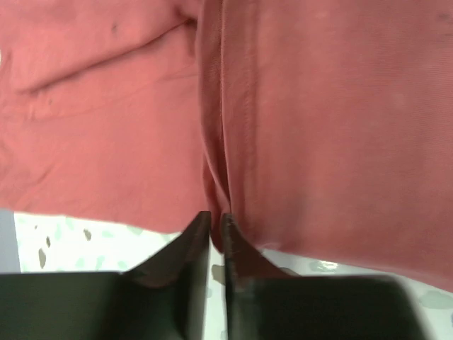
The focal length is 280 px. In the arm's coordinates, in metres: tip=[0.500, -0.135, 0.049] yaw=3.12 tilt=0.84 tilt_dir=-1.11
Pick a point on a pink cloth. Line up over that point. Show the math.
Pink cloth: pixel (316, 134)
Going straight down, the gripper lands at: (231, 209)
Offset right in the picture ≈ 0.047 m
Offset up in the picture ≈ 0.045 m
Picture right, in the arm's axes = (cos(yaw), sin(yaw)) = (cos(3.12), sin(3.12)) = (-1.000, 0.022)
Picture up, in the arm's axes = (-sin(yaw), cos(yaw)) = (-0.022, -1.000)
Move = offset right · picture right + offset up · picture up = 0.047 · (-1.000, 0.022) + 0.045 · (-0.022, -1.000) = (-0.048, -0.044) m
New position = tip + move = (0.500, -0.135) + (-0.048, -0.044) = (0.452, -0.179) m
Distance to move = √((-0.048)² + (-0.044)²) = 0.065 m
Lined up to begin with (within 0.02 m)? 0.065 ≥ 0.02, so no
